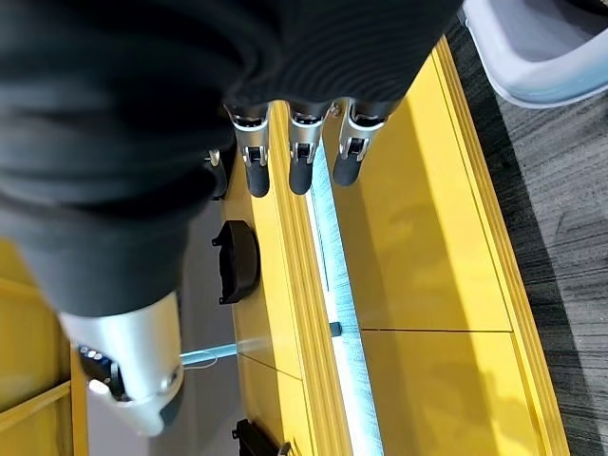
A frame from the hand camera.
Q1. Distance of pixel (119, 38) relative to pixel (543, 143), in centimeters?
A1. Somewhere around 69 cm.

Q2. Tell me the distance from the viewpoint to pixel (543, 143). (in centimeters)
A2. It's about 53 cm away.

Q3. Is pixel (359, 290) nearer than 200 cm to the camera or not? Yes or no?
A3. yes

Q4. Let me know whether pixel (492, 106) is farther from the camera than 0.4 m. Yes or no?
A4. yes

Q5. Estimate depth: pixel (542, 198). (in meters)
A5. About 0.54 m.

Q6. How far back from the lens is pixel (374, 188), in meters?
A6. 0.70 m, roughly.

